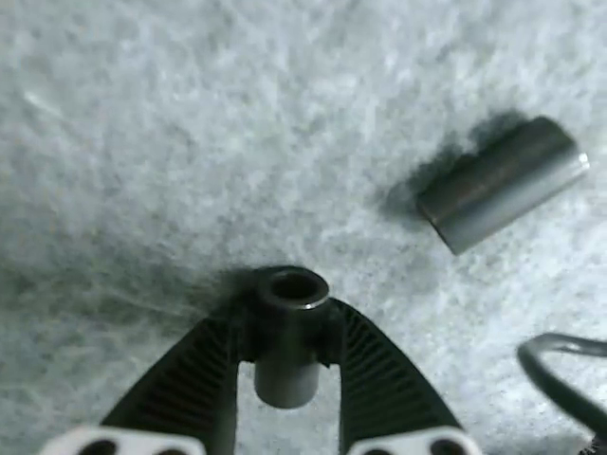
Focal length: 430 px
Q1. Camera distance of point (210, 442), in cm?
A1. I'd say 8 cm.

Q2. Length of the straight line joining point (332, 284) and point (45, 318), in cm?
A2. Just about 7 cm.

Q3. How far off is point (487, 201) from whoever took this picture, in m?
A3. The camera is 0.09 m from point (487, 201).

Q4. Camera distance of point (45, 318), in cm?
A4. Estimated at 10 cm.

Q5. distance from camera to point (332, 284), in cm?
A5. Its depth is about 12 cm.

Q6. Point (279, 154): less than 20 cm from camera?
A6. Yes.

